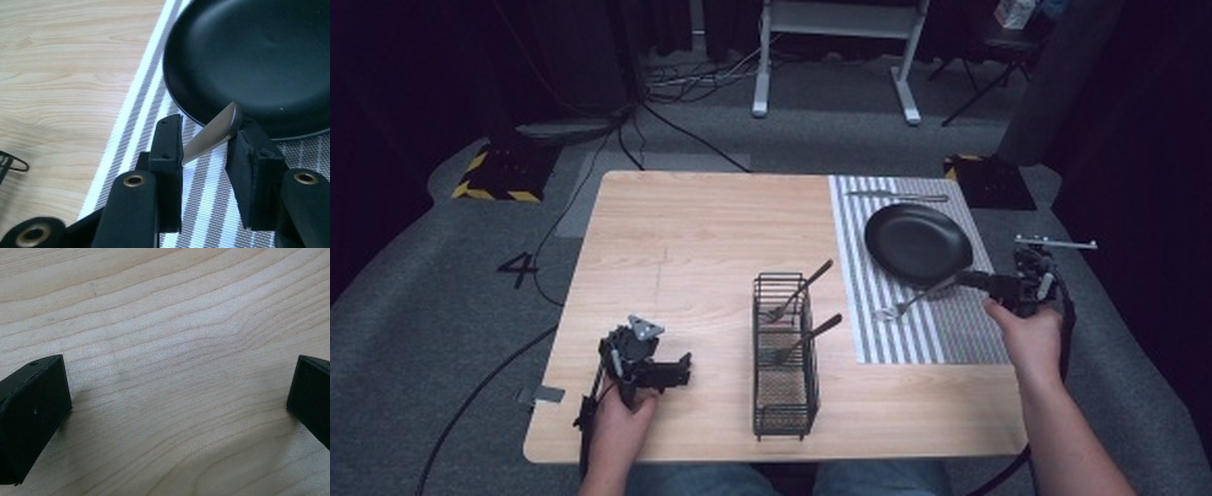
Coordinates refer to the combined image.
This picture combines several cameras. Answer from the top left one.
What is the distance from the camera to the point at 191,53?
0.275 metres

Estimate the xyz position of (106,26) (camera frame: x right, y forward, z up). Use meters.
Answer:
(-0.084, 0.388, 0.141)

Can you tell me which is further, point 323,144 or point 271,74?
point 271,74

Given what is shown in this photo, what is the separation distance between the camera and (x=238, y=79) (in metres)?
0.244

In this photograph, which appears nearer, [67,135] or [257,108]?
[257,108]

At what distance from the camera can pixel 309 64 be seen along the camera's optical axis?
0.722 feet

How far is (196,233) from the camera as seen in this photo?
8.25 inches

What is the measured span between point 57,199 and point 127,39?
210mm

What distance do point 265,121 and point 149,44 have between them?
18.4cm

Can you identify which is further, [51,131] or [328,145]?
[51,131]

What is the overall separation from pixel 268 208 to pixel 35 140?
0.324 meters

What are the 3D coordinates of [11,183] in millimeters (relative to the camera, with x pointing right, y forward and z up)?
(-178, 324, -69)

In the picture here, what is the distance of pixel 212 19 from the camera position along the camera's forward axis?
0.284 m

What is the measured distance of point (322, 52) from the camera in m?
0.220

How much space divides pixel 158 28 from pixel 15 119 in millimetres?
231

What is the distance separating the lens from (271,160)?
2.88 inches

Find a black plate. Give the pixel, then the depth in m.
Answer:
[298,44], 0.233 m

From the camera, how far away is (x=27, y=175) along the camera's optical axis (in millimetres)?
320
